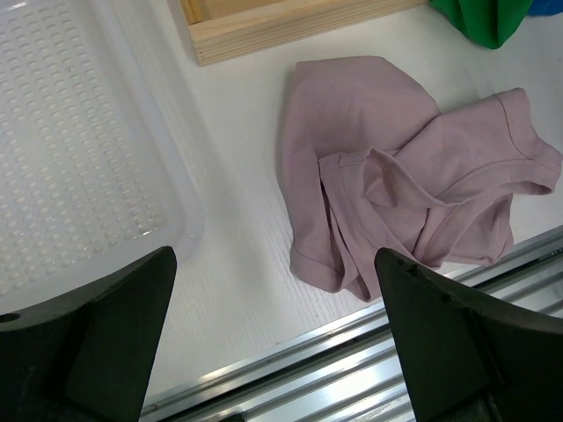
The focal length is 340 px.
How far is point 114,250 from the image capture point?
336mm

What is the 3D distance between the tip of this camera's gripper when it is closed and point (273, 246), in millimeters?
210

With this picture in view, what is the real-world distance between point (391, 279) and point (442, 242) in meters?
0.245

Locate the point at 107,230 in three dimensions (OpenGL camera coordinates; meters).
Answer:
(-0.173, -0.016, -0.337)

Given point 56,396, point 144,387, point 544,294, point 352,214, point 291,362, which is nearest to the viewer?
point 56,396

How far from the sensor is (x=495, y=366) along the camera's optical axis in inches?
2.77

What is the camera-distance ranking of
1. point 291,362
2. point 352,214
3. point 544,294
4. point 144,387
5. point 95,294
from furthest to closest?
1. point 544,294
2. point 291,362
3. point 352,214
4. point 144,387
5. point 95,294

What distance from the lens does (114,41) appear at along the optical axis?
254mm

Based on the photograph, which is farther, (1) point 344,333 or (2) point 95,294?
(1) point 344,333

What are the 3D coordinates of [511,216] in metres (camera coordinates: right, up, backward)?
(0.263, -0.003, -0.391)

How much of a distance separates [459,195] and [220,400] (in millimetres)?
320

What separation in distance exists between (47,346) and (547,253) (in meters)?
0.481

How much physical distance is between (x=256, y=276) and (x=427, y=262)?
177mm

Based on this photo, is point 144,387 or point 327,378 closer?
point 144,387

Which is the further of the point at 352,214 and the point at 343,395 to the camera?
the point at 343,395

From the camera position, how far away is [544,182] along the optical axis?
358 millimetres

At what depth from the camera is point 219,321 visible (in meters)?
0.347

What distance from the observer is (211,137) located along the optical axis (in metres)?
0.360

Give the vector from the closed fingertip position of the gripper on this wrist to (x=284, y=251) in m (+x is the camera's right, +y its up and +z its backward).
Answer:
(0.004, -0.019, -0.211)

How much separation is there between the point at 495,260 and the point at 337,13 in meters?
0.313

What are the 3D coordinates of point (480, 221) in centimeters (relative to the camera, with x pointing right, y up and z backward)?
(21.1, -0.8, -36.3)

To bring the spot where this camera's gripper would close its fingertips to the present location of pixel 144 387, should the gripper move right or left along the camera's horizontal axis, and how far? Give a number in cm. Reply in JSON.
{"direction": "left", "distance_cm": 4.6}

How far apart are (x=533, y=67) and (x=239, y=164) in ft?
1.221

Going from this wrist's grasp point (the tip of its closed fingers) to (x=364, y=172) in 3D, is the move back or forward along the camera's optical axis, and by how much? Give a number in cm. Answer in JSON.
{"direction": "forward", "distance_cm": 18.3}

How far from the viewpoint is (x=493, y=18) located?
369 millimetres

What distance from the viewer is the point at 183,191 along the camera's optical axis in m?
0.251

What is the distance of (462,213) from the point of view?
347mm
